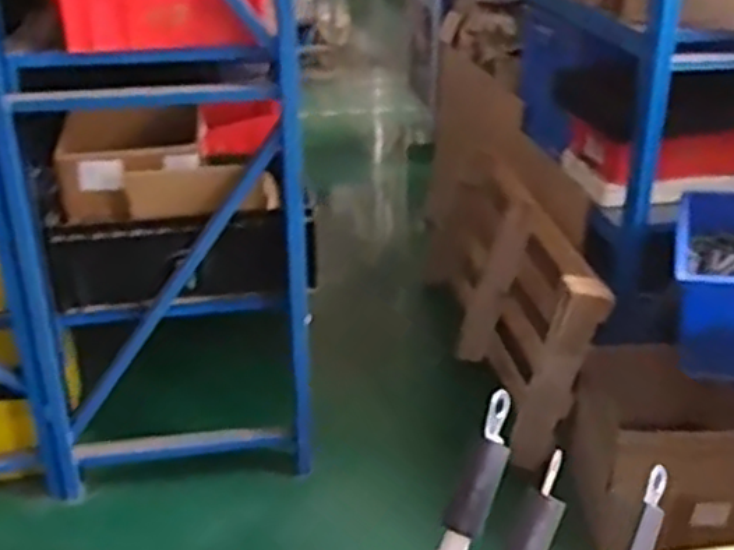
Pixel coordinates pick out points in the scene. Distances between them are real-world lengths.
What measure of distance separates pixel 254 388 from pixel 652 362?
895 millimetres

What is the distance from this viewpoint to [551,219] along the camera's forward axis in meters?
2.333

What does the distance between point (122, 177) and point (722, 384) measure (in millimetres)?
1314

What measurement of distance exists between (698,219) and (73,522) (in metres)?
1.584

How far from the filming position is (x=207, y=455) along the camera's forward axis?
2097mm

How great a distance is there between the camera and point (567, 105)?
2222mm

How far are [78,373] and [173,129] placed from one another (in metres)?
0.589

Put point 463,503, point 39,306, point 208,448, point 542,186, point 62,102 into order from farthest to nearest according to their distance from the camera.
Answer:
point 542,186 > point 208,448 > point 39,306 > point 62,102 > point 463,503

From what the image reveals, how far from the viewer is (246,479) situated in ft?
6.934

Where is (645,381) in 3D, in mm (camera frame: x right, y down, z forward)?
(591, 226, 1845)

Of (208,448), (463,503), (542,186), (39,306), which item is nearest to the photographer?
(463,503)

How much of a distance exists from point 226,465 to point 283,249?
59.9 cm

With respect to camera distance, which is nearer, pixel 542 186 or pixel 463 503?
pixel 463 503

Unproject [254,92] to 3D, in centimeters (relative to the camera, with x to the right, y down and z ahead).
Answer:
(-23.6, -38.3, 180.4)

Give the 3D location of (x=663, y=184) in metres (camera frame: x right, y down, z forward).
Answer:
(0.691, -0.210, 2.011)

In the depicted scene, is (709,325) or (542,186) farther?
(542,186)

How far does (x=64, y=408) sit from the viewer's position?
6.437 ft

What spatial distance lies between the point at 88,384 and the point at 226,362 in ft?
1.014

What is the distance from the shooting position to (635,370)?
6.175 ft

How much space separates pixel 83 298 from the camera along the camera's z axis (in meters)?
1.878

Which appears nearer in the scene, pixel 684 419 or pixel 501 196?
pixel 684 419

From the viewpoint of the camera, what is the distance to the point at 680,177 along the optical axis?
79.74 inches

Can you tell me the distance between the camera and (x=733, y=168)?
2095 millimetres
